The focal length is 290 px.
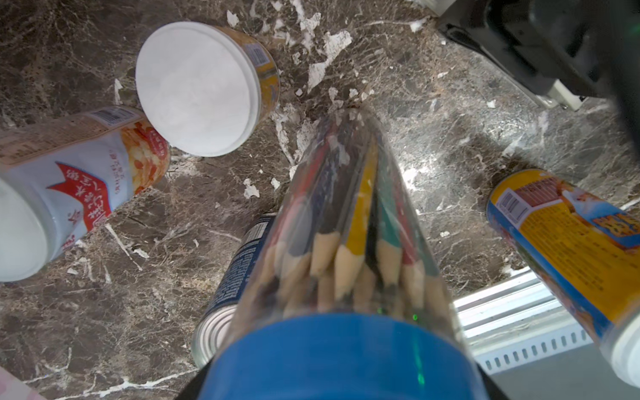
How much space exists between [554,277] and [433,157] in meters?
0.118

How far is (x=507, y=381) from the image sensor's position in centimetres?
34.8

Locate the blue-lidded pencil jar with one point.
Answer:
(341, 214)

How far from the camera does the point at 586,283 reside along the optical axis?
0.490 feet

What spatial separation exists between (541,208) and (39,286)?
48.8 cm

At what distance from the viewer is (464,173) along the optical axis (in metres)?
0.244

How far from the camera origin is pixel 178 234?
0.292 metres

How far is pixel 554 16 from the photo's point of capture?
0.098 metres

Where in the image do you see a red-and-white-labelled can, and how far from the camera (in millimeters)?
(75, 180), 168 millimeters

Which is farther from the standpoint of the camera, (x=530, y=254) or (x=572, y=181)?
(x=572, y=181)

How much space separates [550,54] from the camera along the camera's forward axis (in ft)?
0.349

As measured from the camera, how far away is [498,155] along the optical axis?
0.235 meters

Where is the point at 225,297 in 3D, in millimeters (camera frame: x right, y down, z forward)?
(-58, 57, 185)

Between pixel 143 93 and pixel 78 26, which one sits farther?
pixel 78 26

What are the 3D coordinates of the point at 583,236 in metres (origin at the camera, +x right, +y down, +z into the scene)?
(0.165, 0.022, 0.167)

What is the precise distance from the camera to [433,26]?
20.0 centimetres

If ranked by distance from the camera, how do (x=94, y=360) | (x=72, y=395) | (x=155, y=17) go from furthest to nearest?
1. (x=72, y=395)
2. (x=94, y=360)
3. (x=155, y=17)

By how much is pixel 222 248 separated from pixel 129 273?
0.349ft

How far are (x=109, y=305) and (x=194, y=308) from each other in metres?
0.094
